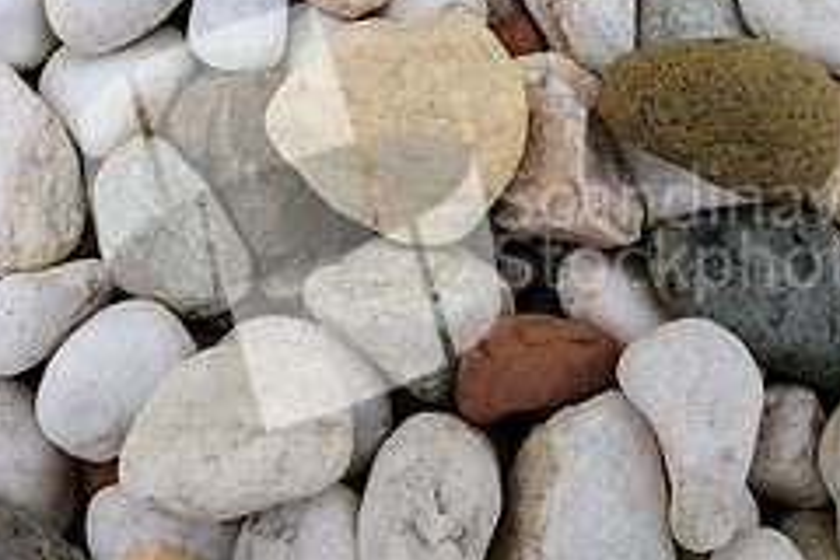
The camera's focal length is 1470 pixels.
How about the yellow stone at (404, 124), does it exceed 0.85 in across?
Yep.
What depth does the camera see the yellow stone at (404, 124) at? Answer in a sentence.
It's about 11.6 in away.
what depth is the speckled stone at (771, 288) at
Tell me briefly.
Depth: 11.9 in.
